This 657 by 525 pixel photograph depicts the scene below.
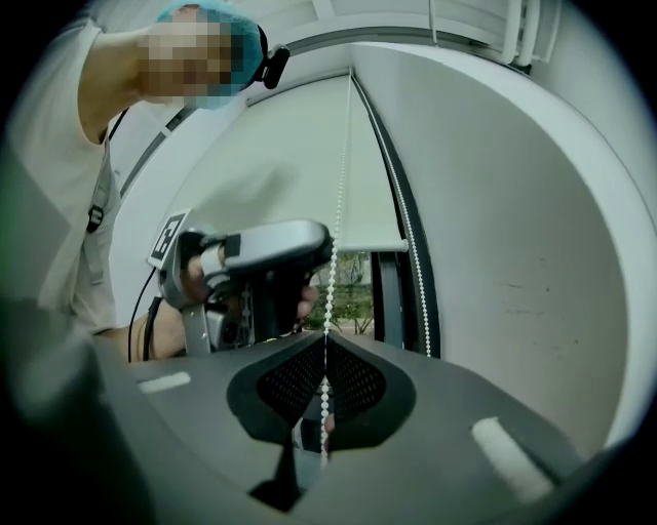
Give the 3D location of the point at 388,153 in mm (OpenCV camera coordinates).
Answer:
(146, -260, 323)

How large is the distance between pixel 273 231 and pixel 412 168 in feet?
0.96

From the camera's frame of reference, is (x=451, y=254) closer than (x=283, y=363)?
No

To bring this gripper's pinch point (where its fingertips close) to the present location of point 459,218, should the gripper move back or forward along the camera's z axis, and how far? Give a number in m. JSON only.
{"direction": "forward", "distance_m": 0.032}

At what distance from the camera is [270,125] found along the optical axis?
486 mm

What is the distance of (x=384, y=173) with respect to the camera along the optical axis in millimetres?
312

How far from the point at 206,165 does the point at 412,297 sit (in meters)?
0.81

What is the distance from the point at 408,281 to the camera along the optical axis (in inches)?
10.08

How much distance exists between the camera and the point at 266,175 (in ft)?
1.20

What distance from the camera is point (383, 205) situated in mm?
288

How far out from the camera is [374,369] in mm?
63

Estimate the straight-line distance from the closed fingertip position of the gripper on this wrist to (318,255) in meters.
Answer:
0.06

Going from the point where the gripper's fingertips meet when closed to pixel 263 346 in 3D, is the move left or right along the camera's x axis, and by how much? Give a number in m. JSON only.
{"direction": "left", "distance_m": 0.030}

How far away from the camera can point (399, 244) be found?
0.849ft

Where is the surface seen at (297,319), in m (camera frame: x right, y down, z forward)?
(-0.031, 0.060, 0.145)

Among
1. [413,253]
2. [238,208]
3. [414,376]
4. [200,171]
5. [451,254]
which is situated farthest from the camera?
[200,171]

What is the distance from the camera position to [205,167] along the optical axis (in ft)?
1.54

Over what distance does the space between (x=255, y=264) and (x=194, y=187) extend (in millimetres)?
621

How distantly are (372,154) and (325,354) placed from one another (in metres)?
0.42

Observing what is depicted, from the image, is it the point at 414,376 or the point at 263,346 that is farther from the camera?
the point at 263,346

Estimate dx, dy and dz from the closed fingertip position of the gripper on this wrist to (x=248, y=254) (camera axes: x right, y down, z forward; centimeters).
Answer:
(-5.3, -5.6, 0.2)

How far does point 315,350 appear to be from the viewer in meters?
0.09

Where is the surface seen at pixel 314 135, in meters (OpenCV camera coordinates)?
(-0.044, -0.378, 0.399)

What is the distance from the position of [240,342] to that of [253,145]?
0.62 meters

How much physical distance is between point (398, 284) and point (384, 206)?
0.503 feet

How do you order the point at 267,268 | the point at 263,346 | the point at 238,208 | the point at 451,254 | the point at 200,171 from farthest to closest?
the point at 200,171 → the point at 238,208 → the point at 451,254 → the point at 267,268 → the point at 263,346

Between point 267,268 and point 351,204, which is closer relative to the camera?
point 267,268
